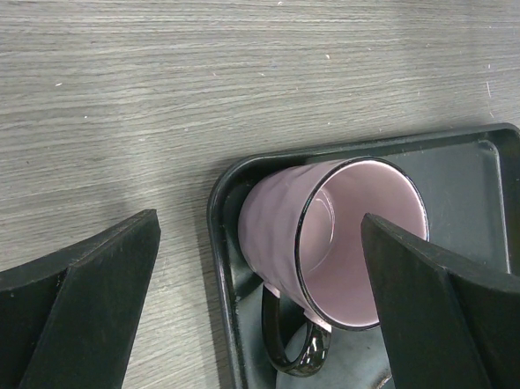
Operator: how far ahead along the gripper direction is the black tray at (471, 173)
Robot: That'd be 14 cm.
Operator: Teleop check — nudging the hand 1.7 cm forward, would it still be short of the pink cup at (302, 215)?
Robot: no
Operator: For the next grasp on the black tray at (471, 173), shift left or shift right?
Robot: Hmm, right.
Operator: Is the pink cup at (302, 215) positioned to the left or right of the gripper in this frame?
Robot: Going by the photo, right.
